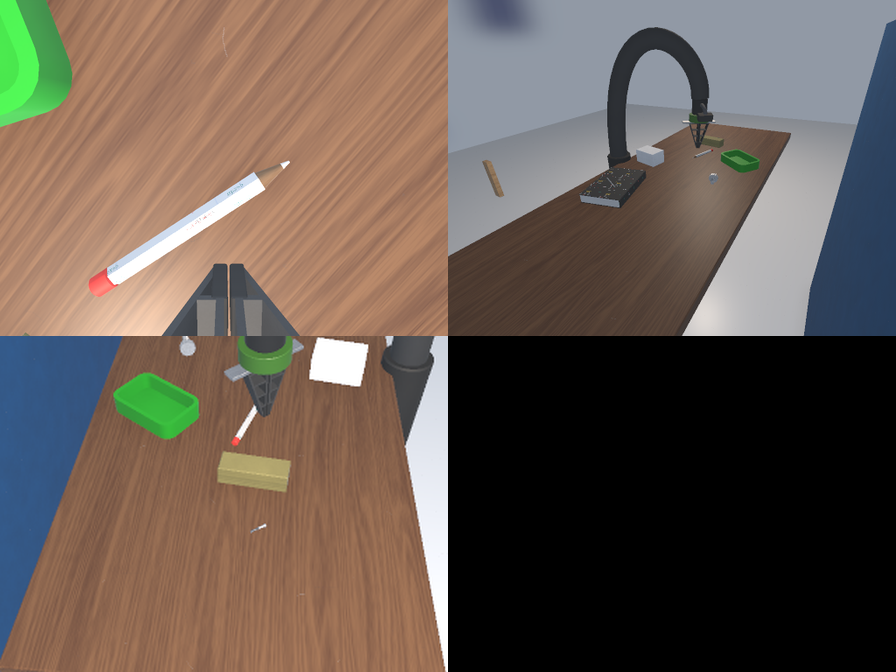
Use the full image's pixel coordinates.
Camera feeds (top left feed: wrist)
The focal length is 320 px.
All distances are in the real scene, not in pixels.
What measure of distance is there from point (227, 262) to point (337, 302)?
0.065 meters

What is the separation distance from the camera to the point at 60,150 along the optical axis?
0.151 meters

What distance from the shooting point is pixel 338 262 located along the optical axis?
168 mm

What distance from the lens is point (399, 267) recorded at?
171mm

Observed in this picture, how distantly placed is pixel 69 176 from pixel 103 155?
2.0 centimetres

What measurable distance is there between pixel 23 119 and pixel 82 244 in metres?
0.066

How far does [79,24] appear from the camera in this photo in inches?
5.56

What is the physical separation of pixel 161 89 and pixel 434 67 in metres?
0.130

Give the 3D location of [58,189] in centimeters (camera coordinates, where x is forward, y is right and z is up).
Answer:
(15.4, -8.0, -1.0)

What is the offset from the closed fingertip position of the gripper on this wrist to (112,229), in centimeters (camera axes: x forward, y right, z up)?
(2.1, -5.8, 1.9)

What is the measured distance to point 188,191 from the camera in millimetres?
157

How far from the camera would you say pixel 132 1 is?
0.141 m

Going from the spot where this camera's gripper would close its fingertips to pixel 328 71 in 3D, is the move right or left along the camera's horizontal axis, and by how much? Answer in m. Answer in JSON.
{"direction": "right", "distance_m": 0.048}

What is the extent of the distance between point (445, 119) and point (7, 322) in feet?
0.806

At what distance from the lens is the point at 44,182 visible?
6.02 inches

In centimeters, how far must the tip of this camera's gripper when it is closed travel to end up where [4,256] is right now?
11.3

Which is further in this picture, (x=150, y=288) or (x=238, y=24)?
(x=150, y=288)

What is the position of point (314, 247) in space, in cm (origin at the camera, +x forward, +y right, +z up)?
(16.6, 4.7, -4.2)

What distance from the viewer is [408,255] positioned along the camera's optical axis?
170 millimetres

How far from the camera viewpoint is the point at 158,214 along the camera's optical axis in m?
0.159

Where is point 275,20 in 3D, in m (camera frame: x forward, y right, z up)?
(0.145, 0.023, 0.067)

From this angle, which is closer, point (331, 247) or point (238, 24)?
point (238, 24)

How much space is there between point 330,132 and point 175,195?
82 mm
